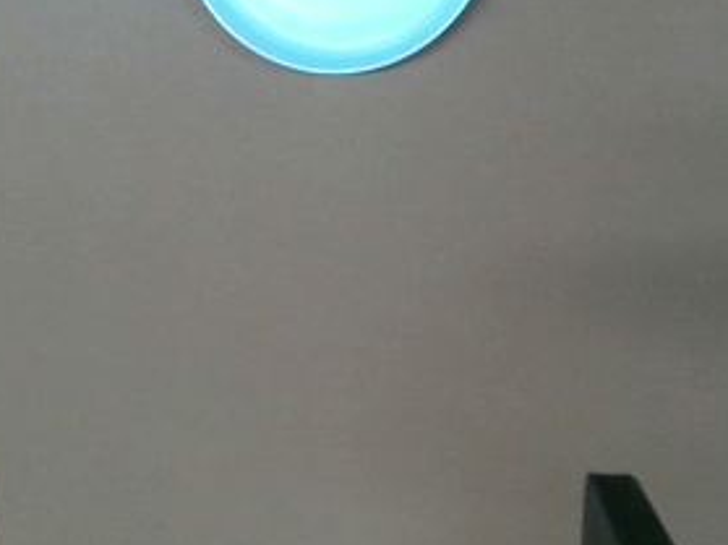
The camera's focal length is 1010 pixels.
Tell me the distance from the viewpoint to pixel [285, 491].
668 mm.
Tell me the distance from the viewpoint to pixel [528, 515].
654 mm.
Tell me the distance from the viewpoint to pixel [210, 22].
600 mm.
